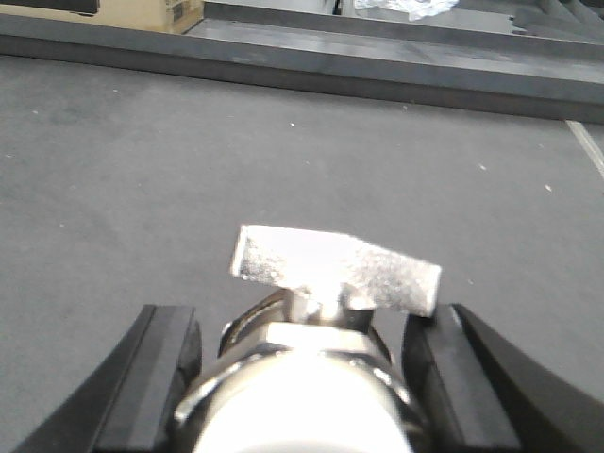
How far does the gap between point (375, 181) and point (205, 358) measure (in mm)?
363

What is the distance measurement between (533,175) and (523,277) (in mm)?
233

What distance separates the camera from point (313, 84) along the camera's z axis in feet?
2.829

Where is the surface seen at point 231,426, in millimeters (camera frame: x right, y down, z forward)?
(-11, 35, 76)

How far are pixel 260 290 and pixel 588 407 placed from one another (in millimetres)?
461

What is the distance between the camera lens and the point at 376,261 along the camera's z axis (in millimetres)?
102

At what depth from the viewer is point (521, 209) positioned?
667 millimetres

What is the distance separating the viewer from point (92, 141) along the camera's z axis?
70.2 centimetres

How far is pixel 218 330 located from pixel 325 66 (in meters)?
0.534

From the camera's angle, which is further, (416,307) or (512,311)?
(512,311)

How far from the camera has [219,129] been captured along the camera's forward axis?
0.754m

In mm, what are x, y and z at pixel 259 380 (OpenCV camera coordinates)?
(-7, 30, 83)

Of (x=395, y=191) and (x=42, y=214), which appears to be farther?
(x=395, y=191)

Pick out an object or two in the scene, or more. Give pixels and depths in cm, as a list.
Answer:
- conveyor (142, 160): 67.8 cm

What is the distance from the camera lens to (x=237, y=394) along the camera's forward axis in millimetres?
82

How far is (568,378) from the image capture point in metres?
0.471

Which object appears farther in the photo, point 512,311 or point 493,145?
point 493,145

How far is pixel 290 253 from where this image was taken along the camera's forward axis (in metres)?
0.102
